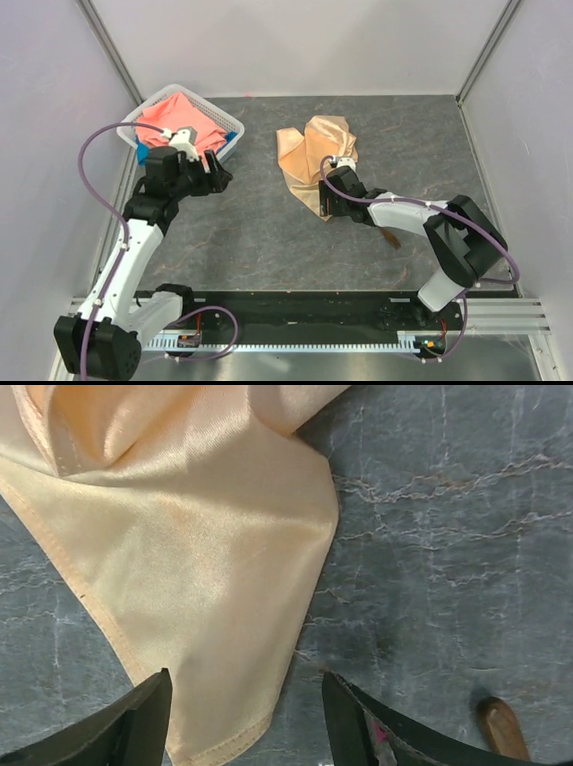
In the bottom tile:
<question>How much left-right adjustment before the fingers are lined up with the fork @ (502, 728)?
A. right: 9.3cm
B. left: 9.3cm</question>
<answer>A</answer>
